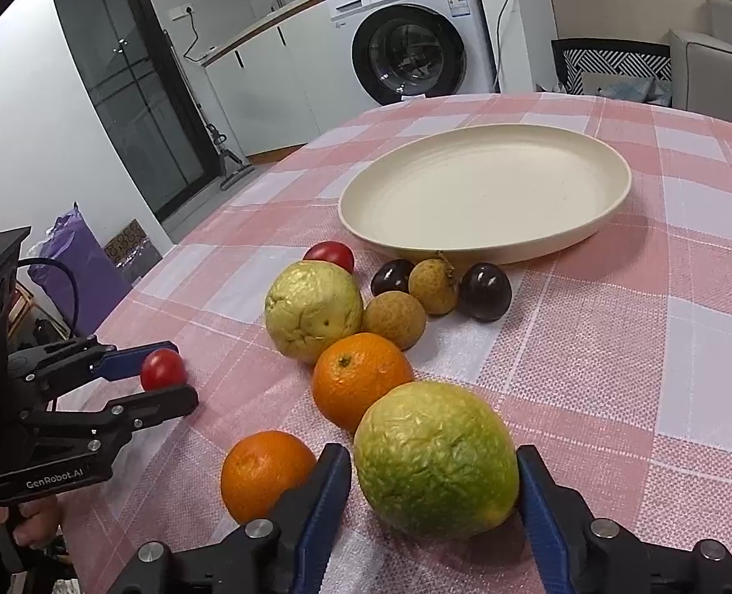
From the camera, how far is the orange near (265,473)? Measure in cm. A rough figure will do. about 12 cm
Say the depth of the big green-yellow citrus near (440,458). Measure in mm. about 87 mm
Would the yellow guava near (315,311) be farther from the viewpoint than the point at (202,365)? no
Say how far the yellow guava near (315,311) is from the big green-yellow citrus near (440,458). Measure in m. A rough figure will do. about 0.09 m
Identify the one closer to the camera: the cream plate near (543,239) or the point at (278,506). the point at (278,506)
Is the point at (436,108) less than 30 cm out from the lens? no
